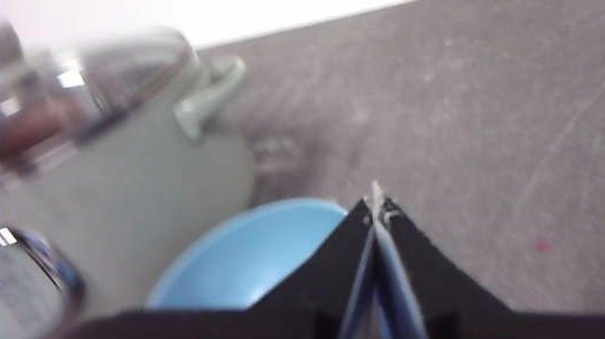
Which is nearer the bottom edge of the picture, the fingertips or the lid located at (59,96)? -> the fingertips
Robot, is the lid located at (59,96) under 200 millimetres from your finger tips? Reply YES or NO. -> NO
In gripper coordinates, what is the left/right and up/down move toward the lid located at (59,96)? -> 262 millimetres to the left, 75 millimetres down
